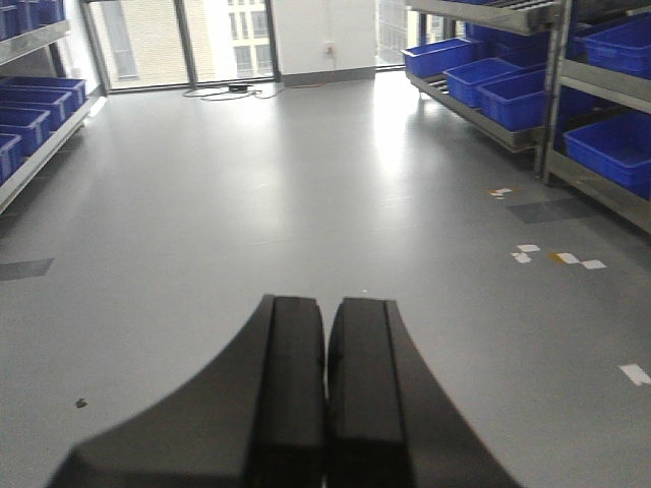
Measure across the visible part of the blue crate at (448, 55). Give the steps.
True size ≈ 49.8 cm
Endpoints: (406, 65), (476, 49)
Size in the image = √((476 - 406)² + (65 - 49)²) = 72 px
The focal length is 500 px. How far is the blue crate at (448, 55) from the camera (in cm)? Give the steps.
Depth = focal length · true size / size in the image = 500 · 49.8 / 72 = 345.8 cm
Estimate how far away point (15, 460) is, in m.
1.15
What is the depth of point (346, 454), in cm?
8.1
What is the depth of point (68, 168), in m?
2.92
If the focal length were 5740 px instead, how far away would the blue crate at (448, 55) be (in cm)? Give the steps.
Depth = focal length · true size / size in the image = 5740 · 49.8 / 72 = 3970.2 cm
